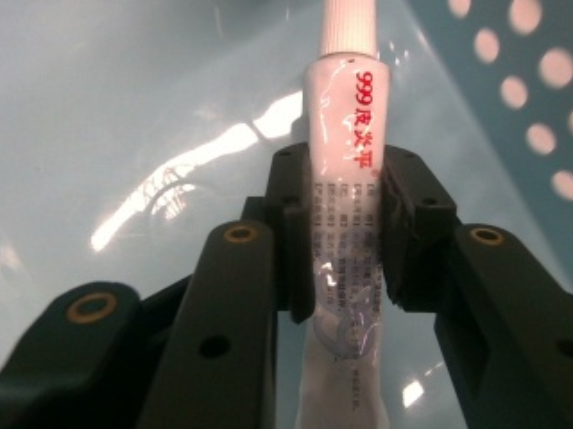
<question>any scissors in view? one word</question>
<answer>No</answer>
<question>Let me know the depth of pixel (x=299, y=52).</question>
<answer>around 12.3 centimeters</answer>
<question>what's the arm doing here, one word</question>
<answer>Grasping</answer>
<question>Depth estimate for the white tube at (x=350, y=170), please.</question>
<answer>around 8.5 centimeters</answer>
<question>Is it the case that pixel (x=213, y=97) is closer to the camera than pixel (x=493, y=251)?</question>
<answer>nope</answer>
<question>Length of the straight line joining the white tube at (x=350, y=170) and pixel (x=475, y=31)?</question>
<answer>around 5.9 centimeters</answer>
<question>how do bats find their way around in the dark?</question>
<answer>Most bats use echolocation, making calls and listening for the echoes.</answer>
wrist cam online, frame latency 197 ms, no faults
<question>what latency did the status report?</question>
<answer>197 ms</answer>
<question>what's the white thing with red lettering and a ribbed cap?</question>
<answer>It's a squeeze tube, like one for cream or ointment.</answer>
